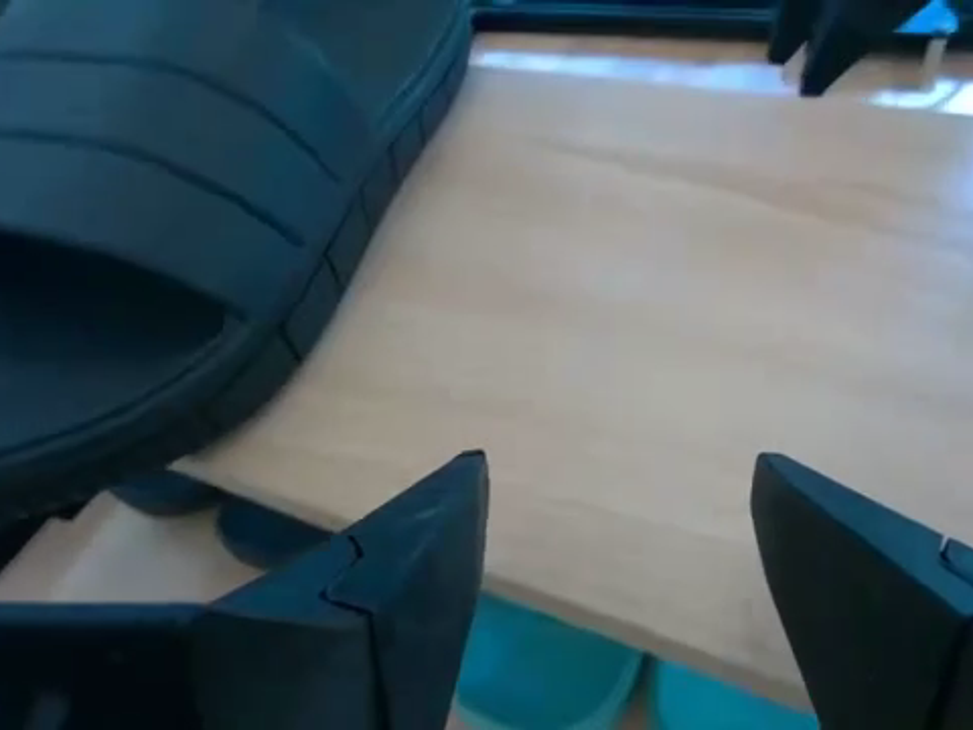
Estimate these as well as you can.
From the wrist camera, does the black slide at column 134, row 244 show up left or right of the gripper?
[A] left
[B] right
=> A
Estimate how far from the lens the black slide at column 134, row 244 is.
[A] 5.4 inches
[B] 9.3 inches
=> A
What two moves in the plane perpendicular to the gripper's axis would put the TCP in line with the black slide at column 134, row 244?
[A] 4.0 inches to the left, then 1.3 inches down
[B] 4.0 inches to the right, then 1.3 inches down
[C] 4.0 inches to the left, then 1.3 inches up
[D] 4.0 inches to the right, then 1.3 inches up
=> C
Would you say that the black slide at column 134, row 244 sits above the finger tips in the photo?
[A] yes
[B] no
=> A
